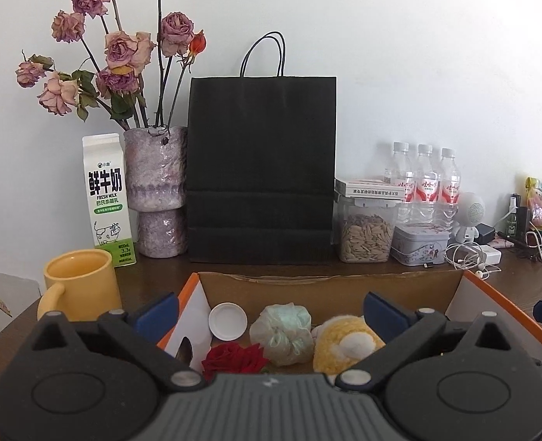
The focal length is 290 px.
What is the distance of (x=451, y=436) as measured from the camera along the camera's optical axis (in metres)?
0.034

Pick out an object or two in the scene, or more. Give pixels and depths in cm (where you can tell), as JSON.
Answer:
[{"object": "yellow plush toy", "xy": [345, 345], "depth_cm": 17.8}, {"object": "white bottle cap", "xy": [228, 320], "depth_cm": 29.0}, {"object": "open cardboard box", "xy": [323, 287], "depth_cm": 30.2}, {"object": "yellow mug", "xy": [79, 283], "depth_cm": 26.0}, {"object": "pale green mesh pouf", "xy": [284, 332]}]

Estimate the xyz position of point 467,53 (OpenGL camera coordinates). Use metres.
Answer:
(0.492, 0.418, -0.510)

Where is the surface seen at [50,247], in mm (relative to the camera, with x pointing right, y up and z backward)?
(-607, -72, -625)

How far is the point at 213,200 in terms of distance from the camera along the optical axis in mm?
489

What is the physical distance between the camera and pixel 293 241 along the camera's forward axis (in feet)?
1.639

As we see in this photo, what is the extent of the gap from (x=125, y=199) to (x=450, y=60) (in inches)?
30.09

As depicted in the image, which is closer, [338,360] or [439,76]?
[338,360]

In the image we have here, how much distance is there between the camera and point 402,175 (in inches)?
21.98

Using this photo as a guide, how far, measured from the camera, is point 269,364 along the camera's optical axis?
24.9cm

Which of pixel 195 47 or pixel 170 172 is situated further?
pixel 170 172

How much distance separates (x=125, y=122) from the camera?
45.9 centimetres

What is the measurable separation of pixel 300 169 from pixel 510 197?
0.614 meters

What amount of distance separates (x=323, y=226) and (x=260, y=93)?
0.251 m

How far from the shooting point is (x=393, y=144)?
0.574 meters

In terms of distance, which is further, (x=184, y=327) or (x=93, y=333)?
(x=184, y=327)

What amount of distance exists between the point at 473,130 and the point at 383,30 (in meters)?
0.326

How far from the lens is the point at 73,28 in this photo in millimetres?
326
